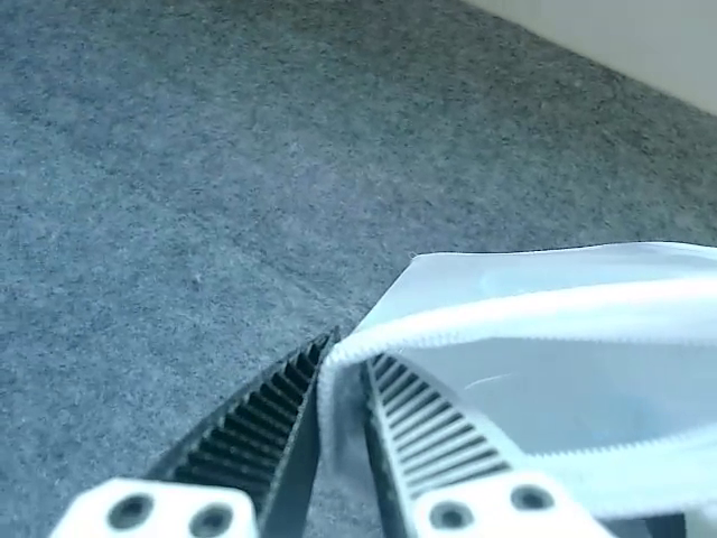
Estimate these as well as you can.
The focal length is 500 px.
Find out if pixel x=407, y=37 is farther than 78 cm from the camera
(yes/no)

No.

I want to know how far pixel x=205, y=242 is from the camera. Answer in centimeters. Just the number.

30.1

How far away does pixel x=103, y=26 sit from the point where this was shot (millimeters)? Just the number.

371

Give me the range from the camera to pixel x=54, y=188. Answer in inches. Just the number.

12.0

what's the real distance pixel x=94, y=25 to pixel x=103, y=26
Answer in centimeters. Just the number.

0.6

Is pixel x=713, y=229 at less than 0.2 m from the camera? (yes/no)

No.

